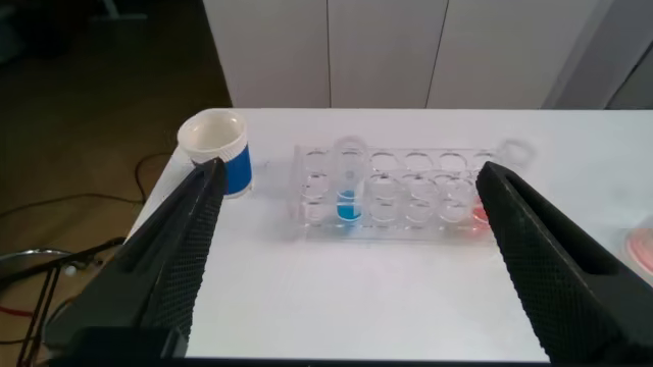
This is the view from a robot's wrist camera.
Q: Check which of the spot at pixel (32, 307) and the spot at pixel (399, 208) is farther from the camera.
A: The spot at pixel (32, 307)
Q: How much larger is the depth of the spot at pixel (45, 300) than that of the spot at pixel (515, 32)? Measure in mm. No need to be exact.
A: Approx. 182 mm
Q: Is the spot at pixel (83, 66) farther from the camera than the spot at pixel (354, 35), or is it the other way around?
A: The spot at pixel (83, 66)
